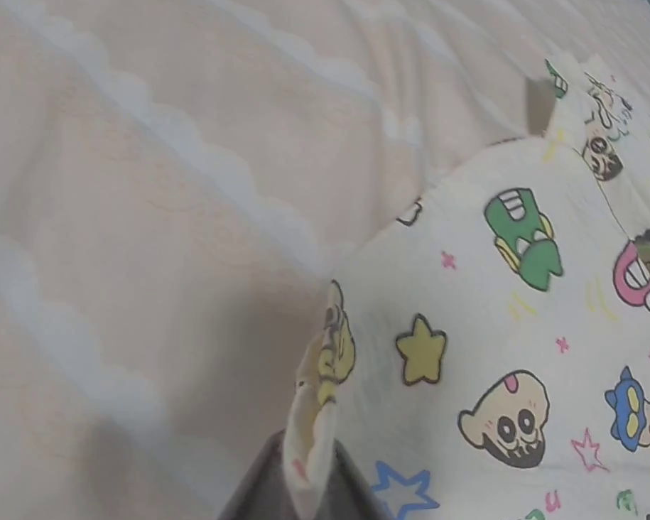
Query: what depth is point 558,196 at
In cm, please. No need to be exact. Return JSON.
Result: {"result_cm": 17}
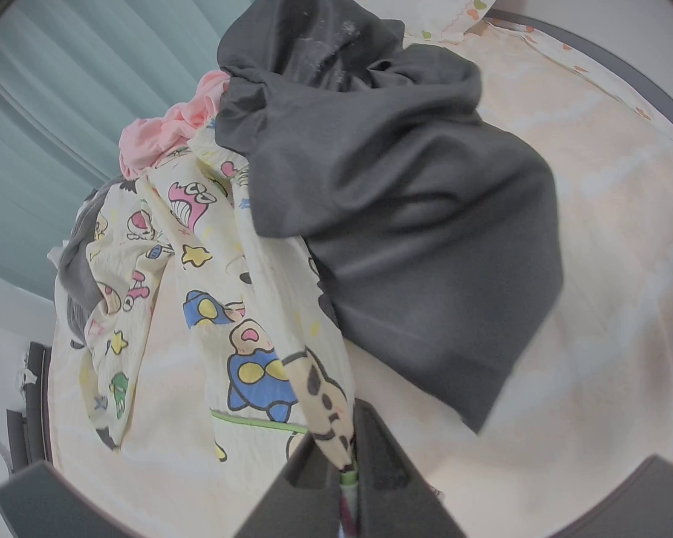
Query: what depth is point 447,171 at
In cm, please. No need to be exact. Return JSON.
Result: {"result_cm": 7}
